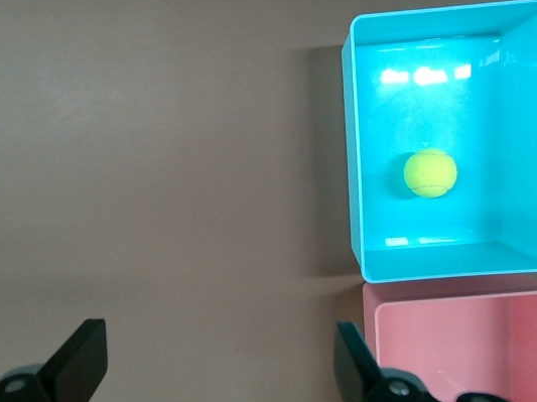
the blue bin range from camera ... 49.3 centimetres
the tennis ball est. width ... 6.5 centimetres
